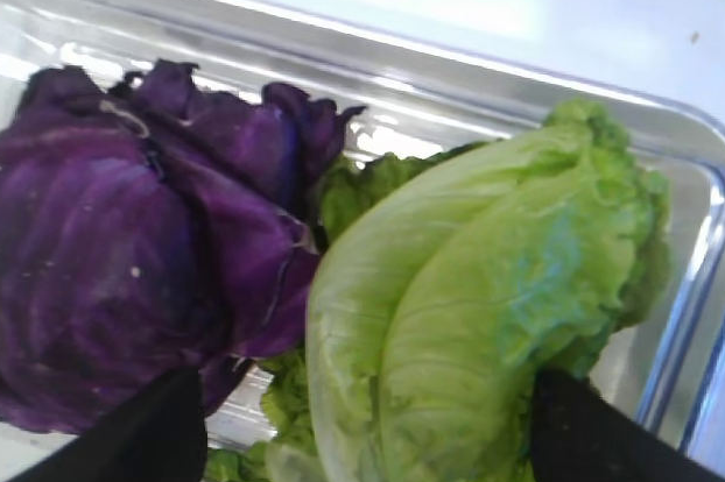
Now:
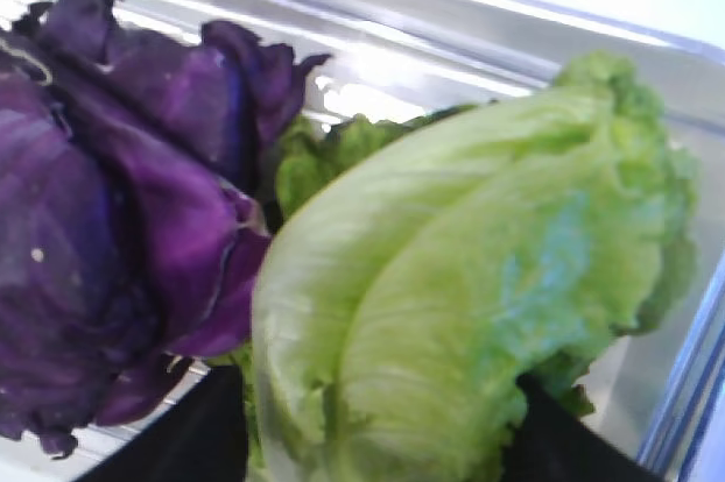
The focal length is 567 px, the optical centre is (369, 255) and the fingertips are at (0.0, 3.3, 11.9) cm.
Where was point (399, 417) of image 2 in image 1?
[435, 395]
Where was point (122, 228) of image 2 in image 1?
[200, 250]
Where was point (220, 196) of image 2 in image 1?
[278, 221]
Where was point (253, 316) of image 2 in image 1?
[308, 318]
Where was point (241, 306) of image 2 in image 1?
[295, 313]
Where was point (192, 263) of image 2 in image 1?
[255, 277]
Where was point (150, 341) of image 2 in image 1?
[220, 345]
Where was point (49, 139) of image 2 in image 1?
[145, 180]
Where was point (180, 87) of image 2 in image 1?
[246, 136]
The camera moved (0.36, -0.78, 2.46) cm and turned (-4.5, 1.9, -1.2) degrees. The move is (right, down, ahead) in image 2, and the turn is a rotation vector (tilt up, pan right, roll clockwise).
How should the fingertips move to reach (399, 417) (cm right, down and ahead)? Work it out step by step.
Match in image 1: (435, 395)
Lens distortion: small
With the camera's turn undone = (435, 395) rotated by (4.5, -1.9, 1.2) degrees = (413, 349)
Parallax in y = 349 − 417 = -68 px
Pixels from centre = 349 − 255 = 94 px
Depth = (focal length × move down − pixels from centre × move ahead) ÷ parallax = (567 × (-0.78) − 94 × 2.46) ÷ (-68) = (-442.26 − 231.24) ÷ (-68) = -673.5 ÷ (-68) = 9.9 cm
Right of the camera = (x − centre x) × depth ÷ focal length = (399 − 369) × 9.9 ÷ 567 = 0.5 cm
Down from the camera = (y − centre y) × depth ÷ focal length = (417 − 255) × 9.9 ÷ 567 = 2.8 cm
From the fingertips = (right, down, depth) − fingertips = (0.5, 2.8, 9.9) − (0.0, 3.3, 11.9) = (0.5, -0.5, -2.0) cm
Between the fingers? maybe
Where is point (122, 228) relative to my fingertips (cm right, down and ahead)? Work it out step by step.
Match in image 1: (200, 250)
Lens distortion: small
With the camera's turn undone = (200, 250) rotated by (4.5, -1.9, 1.2) degrees = (179, 201)
Parallax in x = 179 − 122 = 57 px
Pixels from centre = 179 − 369 = -190 px
Depth = (focal length × move right − pixels from centre × move ahead) ÷ parallax = (567 × 0.36 − (-190) × 2.46) ÷ 57 = (204.12 − (-467.4)) ÷ 57 = 671.52 ÷ 57 = 11.8 cm
Right of the camera = (x − centre x) × depth ÷ focal length = (122 − 369) × 11.8 ÷ 567 = -5.1 cm
Down from the camera = (y − centre y) × depth ÷ focal length = (228 − 255) × 11.8 ÷ 567 = -0.6 cm
From the fingertips = (right, down, depth) − fingertips = (-5.1, -0.6, 11.8) − (0.0, 3.3, 11.9) = (-5.1, -3.9, -0.1) cm
Between the fingers? no
